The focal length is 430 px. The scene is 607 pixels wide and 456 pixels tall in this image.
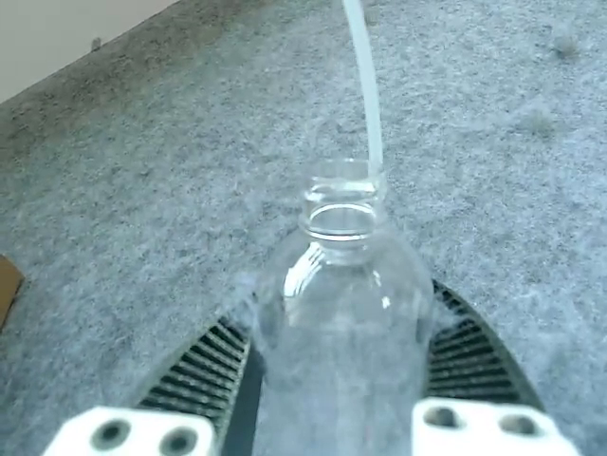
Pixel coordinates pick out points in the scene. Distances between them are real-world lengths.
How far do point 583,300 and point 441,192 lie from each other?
0.087 meters

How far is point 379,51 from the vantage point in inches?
13.41

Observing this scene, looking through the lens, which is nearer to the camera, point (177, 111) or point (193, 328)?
point (193, 328)

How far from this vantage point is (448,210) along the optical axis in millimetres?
235

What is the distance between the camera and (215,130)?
31.4cm

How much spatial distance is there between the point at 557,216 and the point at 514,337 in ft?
0.244

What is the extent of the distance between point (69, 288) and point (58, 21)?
28.8 cm

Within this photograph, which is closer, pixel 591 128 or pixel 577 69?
pixel 591 128

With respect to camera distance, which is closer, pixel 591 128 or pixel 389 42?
pixel 591 128

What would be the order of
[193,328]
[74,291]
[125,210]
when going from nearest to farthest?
[193,328], [74,291], [125,210]

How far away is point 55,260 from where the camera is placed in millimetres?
262

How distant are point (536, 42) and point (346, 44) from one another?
0.465ft

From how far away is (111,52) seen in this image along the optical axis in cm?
41.4

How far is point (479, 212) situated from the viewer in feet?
0.757

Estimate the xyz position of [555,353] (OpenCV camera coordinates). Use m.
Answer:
(0.105, 0.053, 0.179)

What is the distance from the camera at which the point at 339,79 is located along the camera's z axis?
327 mm

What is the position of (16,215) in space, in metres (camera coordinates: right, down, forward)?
(-0.197, -0.008, 0.295)

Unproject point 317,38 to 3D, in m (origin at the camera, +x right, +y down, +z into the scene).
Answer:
(0.012, -0.161, 0.369)

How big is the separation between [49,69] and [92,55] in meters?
0.042

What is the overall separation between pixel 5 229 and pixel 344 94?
0.827 ft

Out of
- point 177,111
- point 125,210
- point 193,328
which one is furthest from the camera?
point 177,111

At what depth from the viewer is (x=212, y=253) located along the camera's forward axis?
244mm

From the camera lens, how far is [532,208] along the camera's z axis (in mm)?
226
